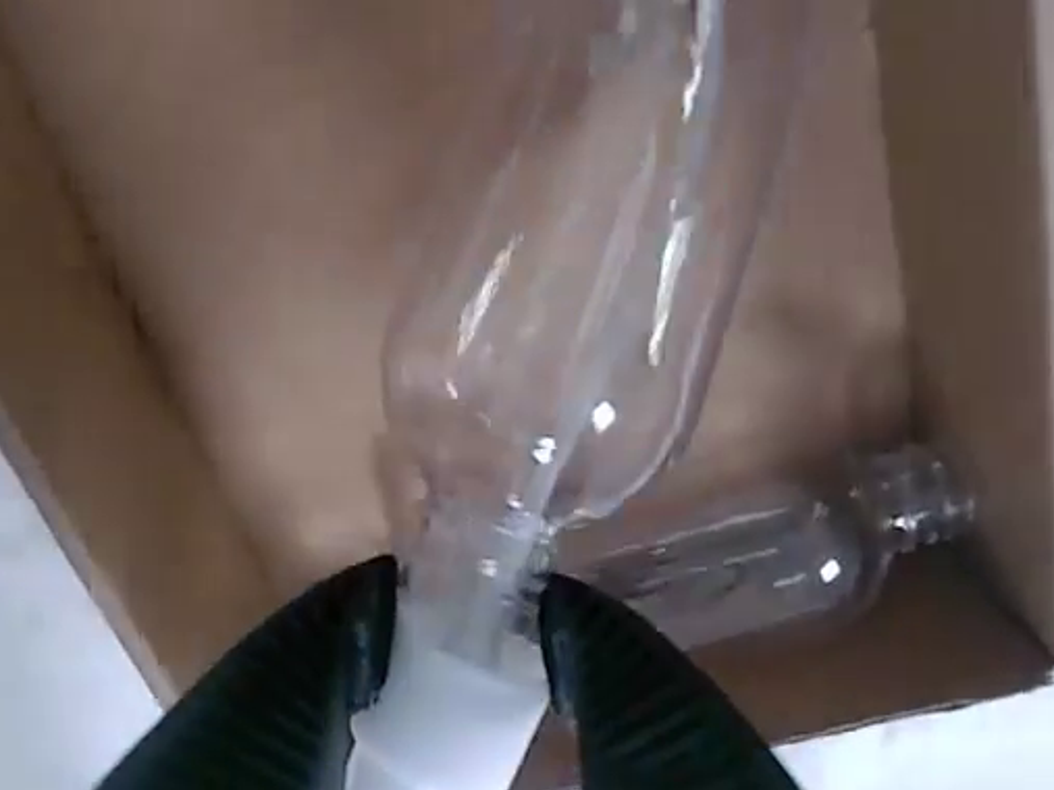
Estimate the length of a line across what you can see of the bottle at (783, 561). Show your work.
Actual span ≈ 2.9 cm
Edge pixels: (761, 492), (802, 620)
Apparent span = √((802 − 761)² + (620 − 492)²) = 134 px
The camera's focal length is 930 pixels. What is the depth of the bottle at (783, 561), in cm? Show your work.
Distance = focal length × actual span / apparent span = 930 × 2.9 / 134 = 20.1 cm
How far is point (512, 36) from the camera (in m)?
0.160
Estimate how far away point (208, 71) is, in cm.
16.6
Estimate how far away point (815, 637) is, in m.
0.196
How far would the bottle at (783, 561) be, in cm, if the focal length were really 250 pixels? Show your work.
Distance = focal length × actual span / apparent span = 250 × 2.9 / 134 = 5.4 cm
